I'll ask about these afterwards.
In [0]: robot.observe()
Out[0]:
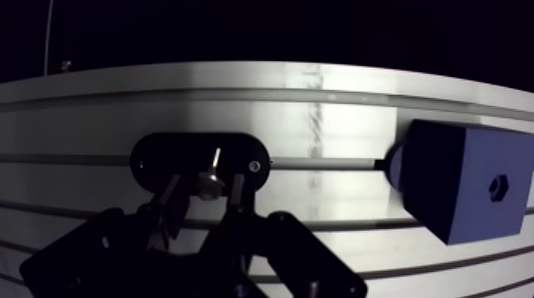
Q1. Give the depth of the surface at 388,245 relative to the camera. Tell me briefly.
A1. Close to 236 mm.

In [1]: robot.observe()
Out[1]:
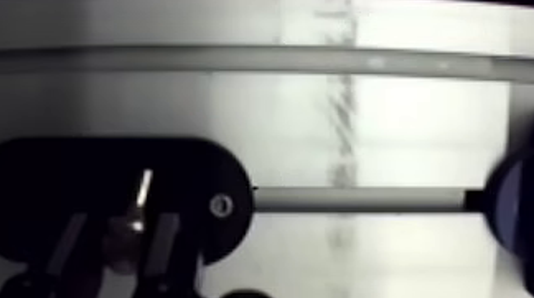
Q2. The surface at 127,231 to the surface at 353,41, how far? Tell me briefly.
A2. That's roughly 102 mm.

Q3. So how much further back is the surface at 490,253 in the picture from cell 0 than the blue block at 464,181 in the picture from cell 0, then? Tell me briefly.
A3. Just about 87 mm.

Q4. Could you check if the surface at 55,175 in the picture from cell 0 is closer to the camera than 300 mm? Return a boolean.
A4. true

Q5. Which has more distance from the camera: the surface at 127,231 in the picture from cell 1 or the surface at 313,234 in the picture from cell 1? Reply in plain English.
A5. Looks like the surface at 313,234 in the picture from cell 1.

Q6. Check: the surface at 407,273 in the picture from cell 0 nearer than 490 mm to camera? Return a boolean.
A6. true

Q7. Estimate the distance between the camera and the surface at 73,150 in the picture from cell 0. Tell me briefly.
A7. Maybe 219 mm.

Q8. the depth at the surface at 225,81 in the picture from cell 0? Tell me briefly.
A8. That's 211 mm.

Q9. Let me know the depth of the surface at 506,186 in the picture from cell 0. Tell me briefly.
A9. 156 mm or so.

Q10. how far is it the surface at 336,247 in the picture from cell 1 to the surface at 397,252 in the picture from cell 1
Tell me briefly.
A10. Around 23 mm, point to point.

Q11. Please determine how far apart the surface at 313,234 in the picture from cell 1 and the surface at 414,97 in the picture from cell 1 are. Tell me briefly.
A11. Somewhere around 61 mm.

